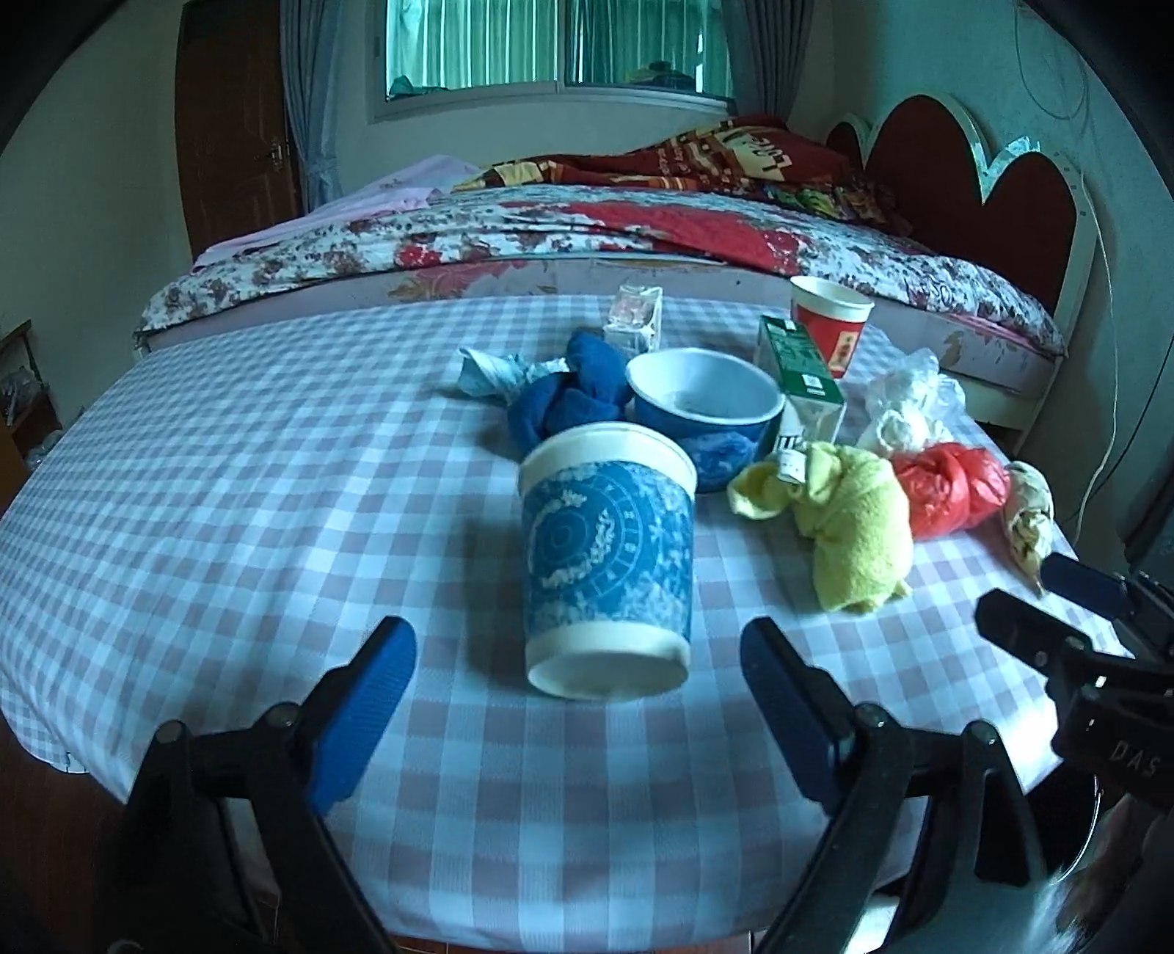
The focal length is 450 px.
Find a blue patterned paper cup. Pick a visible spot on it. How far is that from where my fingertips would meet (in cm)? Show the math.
Where the fingertips would meet: pixel (572, 617), depth ≈ 13.1 cm
Blue patterned paper cup: pixel (610, 573), depth ≈ 13.0 cm
Ahead = object depth − fingertip depth = 13.0 − 13.1 = -0.1 cm
Right of the fingertips ≈ 1.1 cm
Down from the fingertips ≈ -1.3 cm
Distance = √(ahead² + right² + down²) = √((-0.1)² + 1.1² + (-1.3)²) = 1.7 cm
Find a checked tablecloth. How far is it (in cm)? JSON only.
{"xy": [221, 514], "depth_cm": 22.2}
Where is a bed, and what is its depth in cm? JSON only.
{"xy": [661, 227], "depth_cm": 49.7}
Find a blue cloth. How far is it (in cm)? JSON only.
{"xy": [573, 396], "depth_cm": 22.0}
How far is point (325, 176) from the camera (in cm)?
133.2
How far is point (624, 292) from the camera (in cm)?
34.0
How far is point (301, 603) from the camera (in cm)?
17.9
